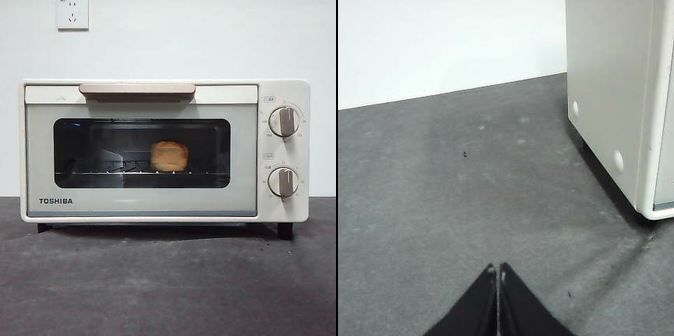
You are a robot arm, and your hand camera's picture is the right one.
Prompt: Left or right of the claw is the oven seen at (x=650, y=117)?
Response: I'd say right.

Prompt: How deep is the oven seen at (x=650, y=117) relative to the fingertips, in the gripper's pointing direction?
Response: 129 mm or so.

